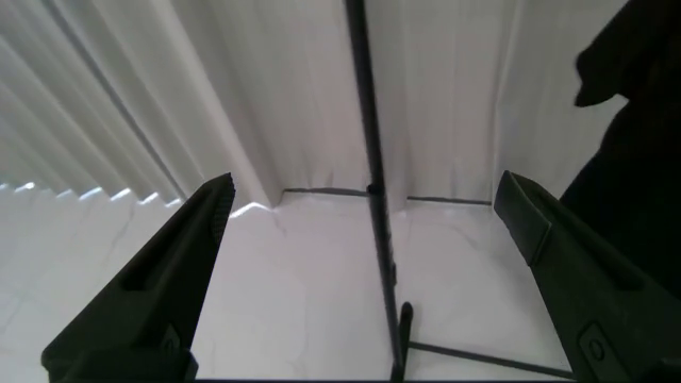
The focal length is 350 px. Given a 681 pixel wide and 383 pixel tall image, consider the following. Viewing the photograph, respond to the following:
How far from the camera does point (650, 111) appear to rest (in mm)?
453

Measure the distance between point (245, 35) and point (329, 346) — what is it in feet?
3.385

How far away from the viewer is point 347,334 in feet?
3.665

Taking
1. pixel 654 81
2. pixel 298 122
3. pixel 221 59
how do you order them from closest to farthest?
pixel 654 81 < pixel 221 59 < pixel 298 122

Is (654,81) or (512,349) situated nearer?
(654,81)

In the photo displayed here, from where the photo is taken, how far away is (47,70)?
1291 millimetres

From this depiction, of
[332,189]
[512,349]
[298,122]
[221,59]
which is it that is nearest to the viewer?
[512,349]

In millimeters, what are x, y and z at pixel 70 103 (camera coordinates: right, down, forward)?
(-1082, -363, 1393)

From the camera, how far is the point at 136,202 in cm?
175.6

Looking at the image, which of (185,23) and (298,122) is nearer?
(185,23)

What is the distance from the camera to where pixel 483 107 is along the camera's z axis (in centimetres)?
114.7

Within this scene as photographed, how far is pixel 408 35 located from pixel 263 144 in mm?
707

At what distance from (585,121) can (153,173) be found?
65.62 inches

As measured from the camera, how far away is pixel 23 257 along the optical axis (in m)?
1.618

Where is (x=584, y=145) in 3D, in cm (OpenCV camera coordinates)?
(83.1, -16.3, 116.5)

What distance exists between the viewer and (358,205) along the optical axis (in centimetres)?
150.1

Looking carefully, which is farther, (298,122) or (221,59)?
(298,122)

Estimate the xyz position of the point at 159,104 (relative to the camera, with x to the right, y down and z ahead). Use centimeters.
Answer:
(-62.5, -30.9, 120.6)

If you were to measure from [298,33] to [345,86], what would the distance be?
0.223m

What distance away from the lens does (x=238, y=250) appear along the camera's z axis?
56.46 inches

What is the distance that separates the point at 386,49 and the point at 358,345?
911 millimetres

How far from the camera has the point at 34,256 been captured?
1.612m

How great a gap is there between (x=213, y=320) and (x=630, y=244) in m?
1.193
